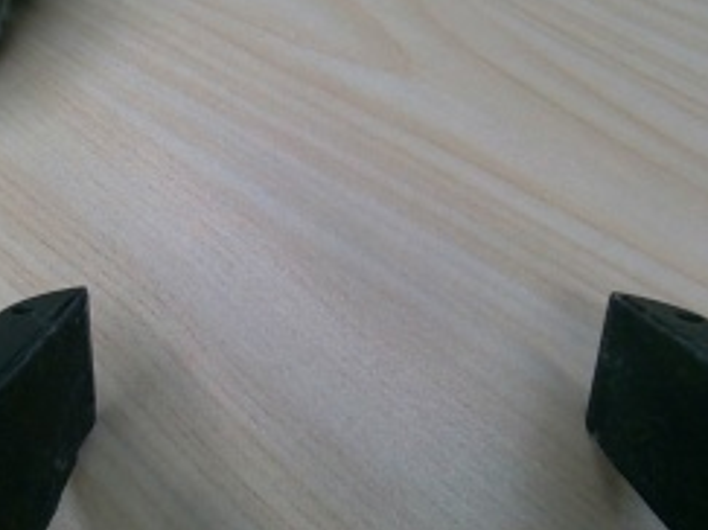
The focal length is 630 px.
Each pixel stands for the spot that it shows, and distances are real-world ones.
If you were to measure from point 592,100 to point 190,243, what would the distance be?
9.3 centimetres

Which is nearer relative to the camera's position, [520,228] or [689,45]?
[520,228]

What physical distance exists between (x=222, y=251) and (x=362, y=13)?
0.239 feet

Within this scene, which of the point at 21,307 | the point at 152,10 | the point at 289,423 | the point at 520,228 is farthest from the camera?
the point at 152,10

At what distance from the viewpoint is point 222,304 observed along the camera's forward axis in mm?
112

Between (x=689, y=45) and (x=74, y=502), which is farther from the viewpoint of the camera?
(x=689, y=45)

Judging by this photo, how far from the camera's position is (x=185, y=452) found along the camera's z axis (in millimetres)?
99

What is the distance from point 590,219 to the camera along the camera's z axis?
0.129 metres

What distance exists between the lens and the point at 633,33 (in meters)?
0.157

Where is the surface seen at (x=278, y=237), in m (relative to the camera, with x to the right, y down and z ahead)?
(-0.015, -0.005, 0.120)

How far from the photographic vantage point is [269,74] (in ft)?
0.462

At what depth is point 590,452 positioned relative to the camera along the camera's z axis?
0.106 meters

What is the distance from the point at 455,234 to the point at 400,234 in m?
0.011

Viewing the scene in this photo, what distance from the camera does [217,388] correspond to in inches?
4.11

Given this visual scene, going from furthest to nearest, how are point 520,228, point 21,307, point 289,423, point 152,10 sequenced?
point 152,10 > point 520,228 > point 289,423 > point 21,307

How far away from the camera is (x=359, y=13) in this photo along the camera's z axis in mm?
153

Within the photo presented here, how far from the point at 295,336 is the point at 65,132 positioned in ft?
0.219

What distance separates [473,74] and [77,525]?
0.395 ft

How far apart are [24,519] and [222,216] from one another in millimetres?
69

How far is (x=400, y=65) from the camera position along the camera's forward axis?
0.146m

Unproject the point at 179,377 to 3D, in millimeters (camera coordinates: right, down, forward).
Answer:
(-30, 19, 105)

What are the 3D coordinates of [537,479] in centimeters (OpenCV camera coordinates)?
(2.9, 3.4, 10.3)

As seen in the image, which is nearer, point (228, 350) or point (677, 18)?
point (228, 350)
